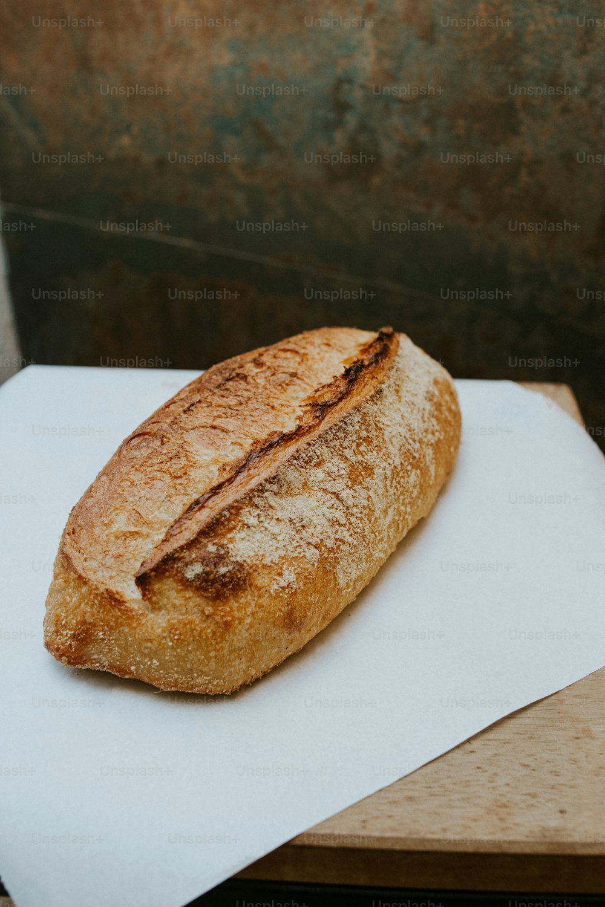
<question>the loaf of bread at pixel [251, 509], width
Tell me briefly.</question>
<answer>roughly 13.0 centimeters</answer>
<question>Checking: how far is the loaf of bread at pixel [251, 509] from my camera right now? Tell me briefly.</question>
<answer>About 49.7 centimeters.</answer>
